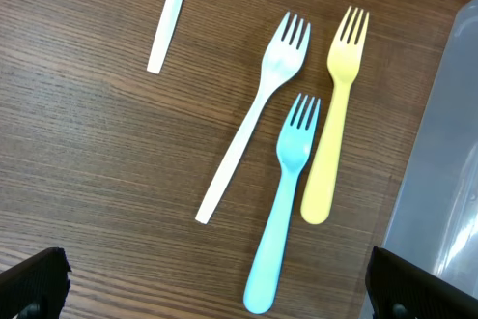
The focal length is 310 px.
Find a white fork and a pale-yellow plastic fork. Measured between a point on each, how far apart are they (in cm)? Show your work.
White fork: pixel (286, 51), depth ≈ 21.9 cm
Pale-yellow plastic fork: pixel (348, 44), depth ≈ 23.4 cm
Gap across the image ≈ 5.1 cm
Depth gap = 23.4 − 21.9 = 1.5 cm
Straight-line distance = √(gap across the image² + depth gap²) = √(5.1² + 1.5²) = 5.3 cm
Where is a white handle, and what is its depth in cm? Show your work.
Pixel: (234, 153)
Edges: (200, 222), (263, 95)
Size in pixels = √((263 − 200)² + (222 − 95)²) = 142 px
Real size ≈ 10.2 cm
Distance = focal length × real size ÷ size in pixels = 310 × 10.2 ÷ 142 = 22.3 cm
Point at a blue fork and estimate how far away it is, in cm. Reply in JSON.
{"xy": [296, 136], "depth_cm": 22.8}
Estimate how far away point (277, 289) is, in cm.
23.0
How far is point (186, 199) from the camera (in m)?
0.223
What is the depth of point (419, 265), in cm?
24.2
